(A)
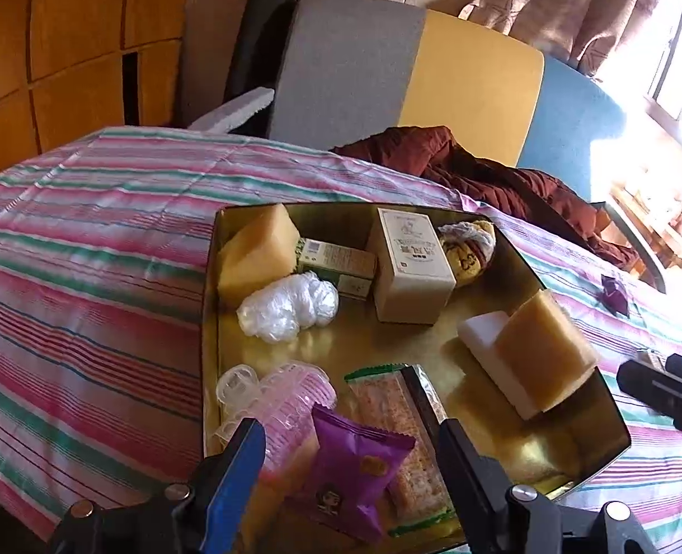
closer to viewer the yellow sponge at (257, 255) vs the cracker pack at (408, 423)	cracker pack
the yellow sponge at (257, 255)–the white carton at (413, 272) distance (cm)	11.4
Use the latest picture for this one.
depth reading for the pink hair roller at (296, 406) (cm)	17.0
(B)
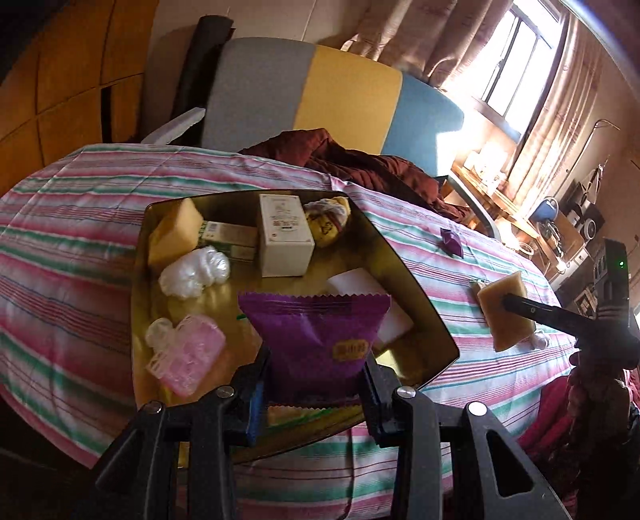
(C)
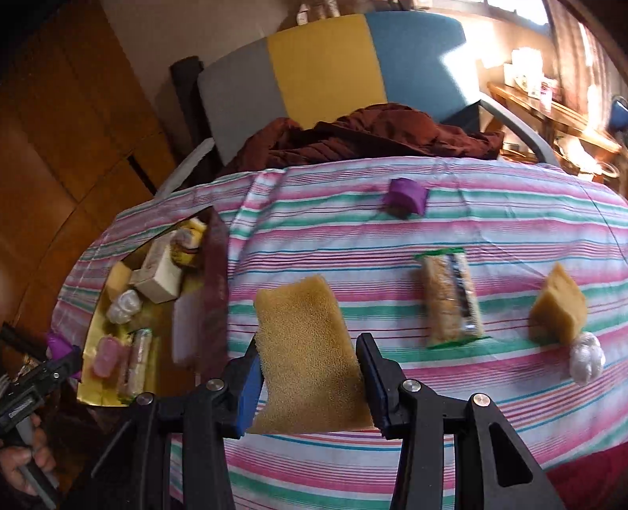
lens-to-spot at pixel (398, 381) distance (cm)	7.4
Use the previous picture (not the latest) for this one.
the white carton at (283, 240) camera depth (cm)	24.7
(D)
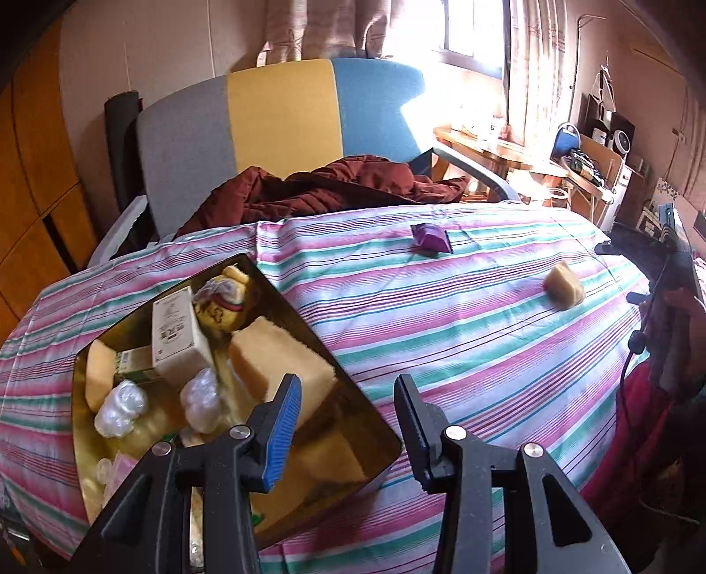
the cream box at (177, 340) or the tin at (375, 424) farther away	cream box
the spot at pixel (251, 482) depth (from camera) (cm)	6.5
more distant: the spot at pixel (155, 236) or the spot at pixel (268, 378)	spot at pixel (155, 236)
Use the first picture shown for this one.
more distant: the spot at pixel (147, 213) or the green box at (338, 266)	spot at pixel (147, 213)
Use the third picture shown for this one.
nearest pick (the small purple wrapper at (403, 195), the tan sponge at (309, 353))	tan sponge
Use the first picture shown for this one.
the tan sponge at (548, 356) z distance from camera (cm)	20.0
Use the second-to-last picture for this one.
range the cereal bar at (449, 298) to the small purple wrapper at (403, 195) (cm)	14.5
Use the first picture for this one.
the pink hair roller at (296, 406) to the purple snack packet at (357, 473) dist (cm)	4.8
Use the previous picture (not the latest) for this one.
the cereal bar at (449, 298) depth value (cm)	19.0
